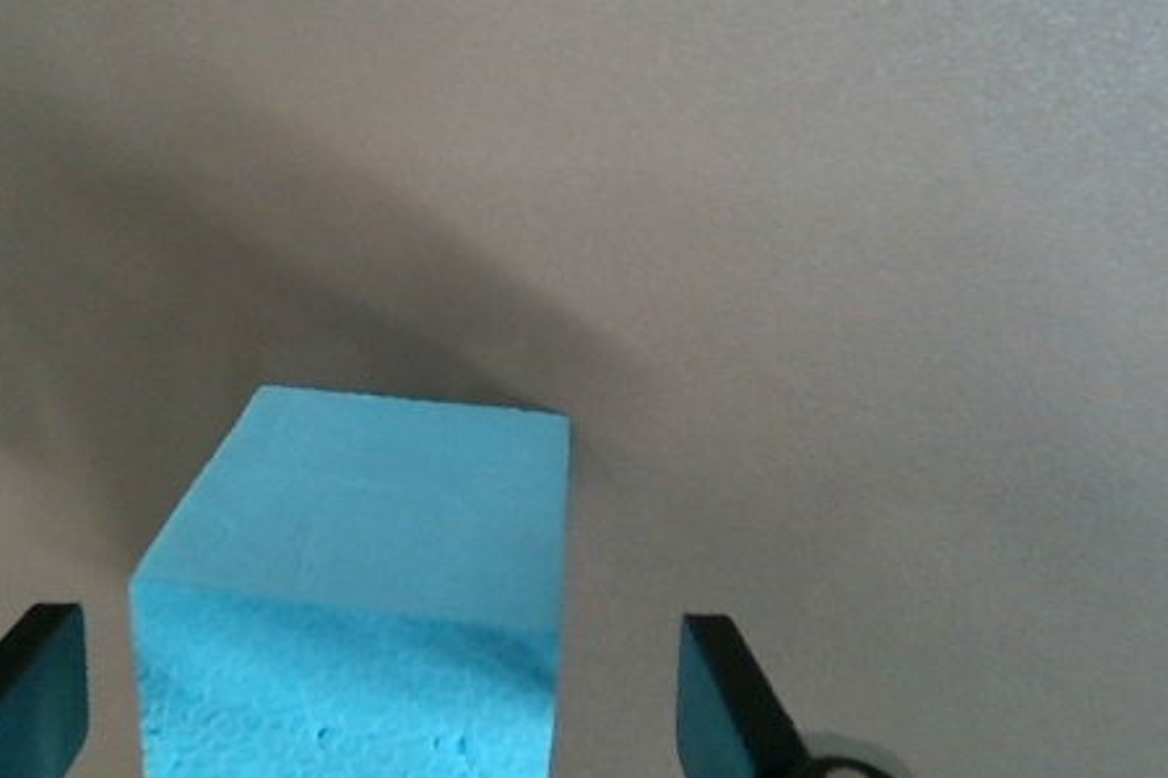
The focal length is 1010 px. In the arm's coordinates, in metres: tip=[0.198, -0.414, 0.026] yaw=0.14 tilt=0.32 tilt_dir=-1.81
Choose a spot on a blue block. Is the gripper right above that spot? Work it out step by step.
Blue block: pixel (349, 662)
Where the gripper would land: (384, 663)
Error right in the picture ≈ 0.002 m
Error up in the picture ≈ 0.028 m
Picture right, in the arm's axes = (cos(yaw), sin(yaw)) = (cos(0.14), sin(0.14)) = (0.990, 0.140)
Picture up, in the arm's axes = (-sin(yaw), cos(yaw)) = (-0.140, 0.990)
Move = error right × picture right + error up × picture up = 0.002 × (0.990, 0.140) + 0.028 × (-0.140, 0.990) = (-0.002, 0.028) m
Target = tip + move = (0.198, -0.414) + (-0.002, 0.028) = (0.196, -0.386) m
Distance to move = √((-0.002)² + 0.028²) = 0.028 m
Lined up (within 0.02 m)? 0.028 ≥ 0.02, so no
